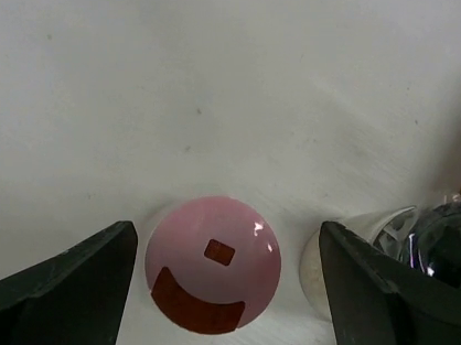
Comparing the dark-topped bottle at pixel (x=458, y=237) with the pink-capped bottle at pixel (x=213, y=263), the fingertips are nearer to the pink-capped bottle.
